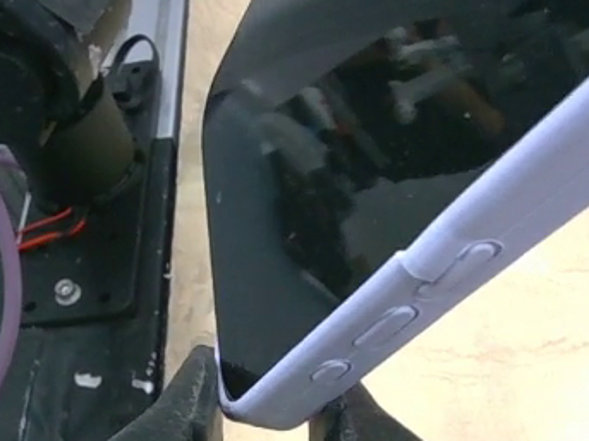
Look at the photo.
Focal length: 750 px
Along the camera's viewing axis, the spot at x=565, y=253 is 35.9 cm out.
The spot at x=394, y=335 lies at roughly 8.9 cm from the camera.
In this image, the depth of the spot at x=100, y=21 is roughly 34.1 cm.
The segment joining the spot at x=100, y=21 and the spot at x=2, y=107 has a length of 6.0 cm.
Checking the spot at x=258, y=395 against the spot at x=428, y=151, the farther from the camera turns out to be the spot at x=258, y=395.
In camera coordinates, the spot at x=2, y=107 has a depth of 34.5 cm.
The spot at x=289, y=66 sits 11.7 cm from the camera.
